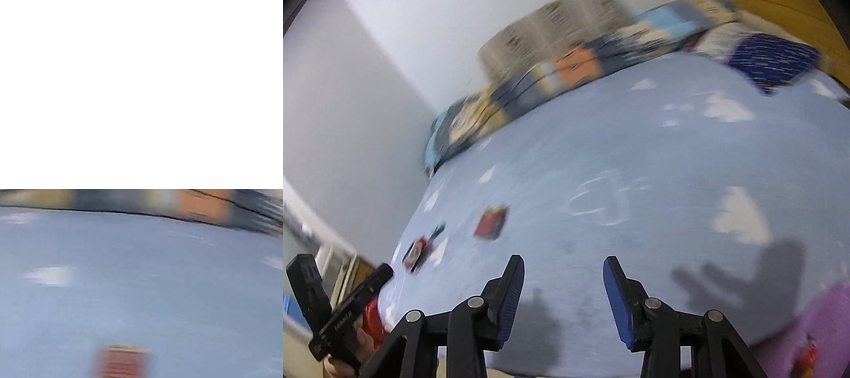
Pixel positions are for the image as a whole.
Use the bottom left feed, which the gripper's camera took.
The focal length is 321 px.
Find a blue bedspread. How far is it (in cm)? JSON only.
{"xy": [151, 302], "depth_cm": 54.6}
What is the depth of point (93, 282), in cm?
56.2
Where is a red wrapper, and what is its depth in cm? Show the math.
Position in the image: (121, 372)
Edges: (94, 368), (147, 376)
Size in the image = √((147 - 94)² + (376 - 368)²) = 54 px
Real size ≈ 6.3 cm
Depth = focal length × real size / size in the image = 321 × 6.3 / 54 = 37.4 cm
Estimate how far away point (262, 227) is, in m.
0.96
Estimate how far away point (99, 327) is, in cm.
46.5
